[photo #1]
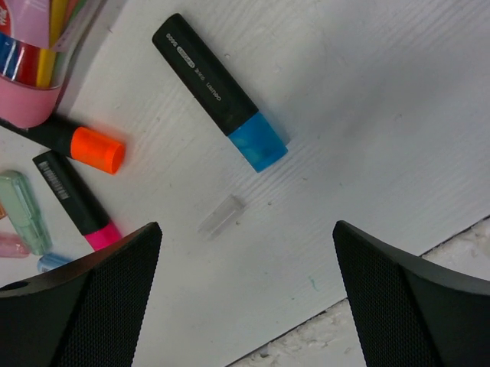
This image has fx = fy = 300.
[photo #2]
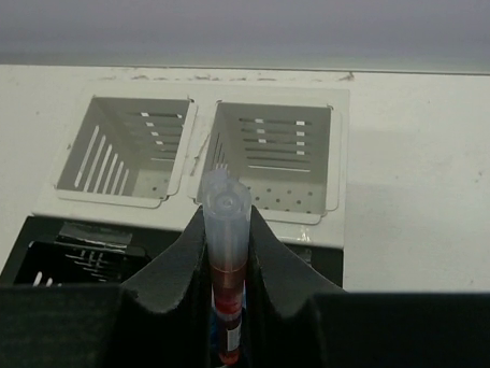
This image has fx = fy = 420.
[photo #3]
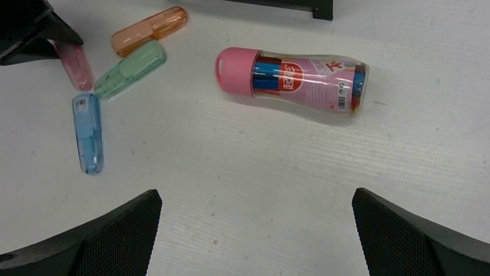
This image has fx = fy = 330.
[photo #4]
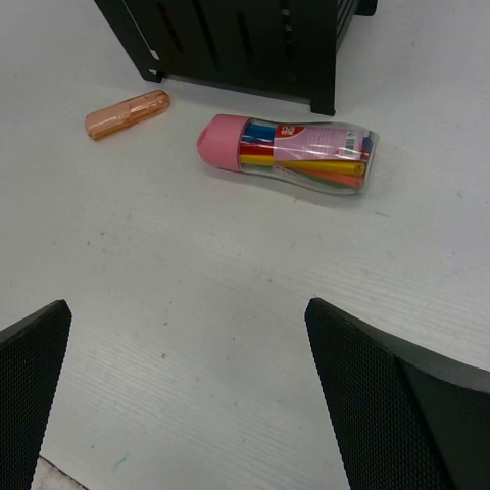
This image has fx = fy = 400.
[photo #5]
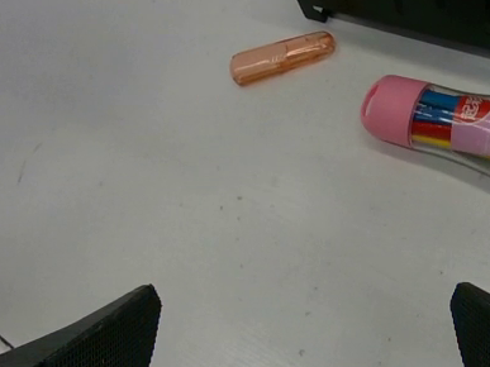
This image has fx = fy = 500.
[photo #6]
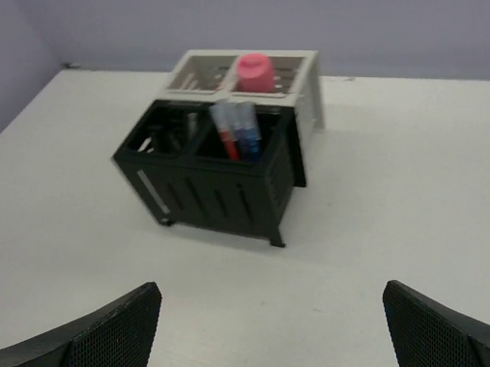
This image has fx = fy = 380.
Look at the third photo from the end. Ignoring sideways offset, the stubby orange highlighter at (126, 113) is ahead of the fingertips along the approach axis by 25.5 cm.
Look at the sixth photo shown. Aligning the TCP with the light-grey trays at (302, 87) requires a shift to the right.
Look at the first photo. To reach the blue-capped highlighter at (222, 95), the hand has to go left.
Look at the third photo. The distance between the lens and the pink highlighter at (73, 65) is 34.8 cm.
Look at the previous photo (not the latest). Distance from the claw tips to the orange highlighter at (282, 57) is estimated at 27.6 cm.
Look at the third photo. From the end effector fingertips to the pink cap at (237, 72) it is 16.0 cm.
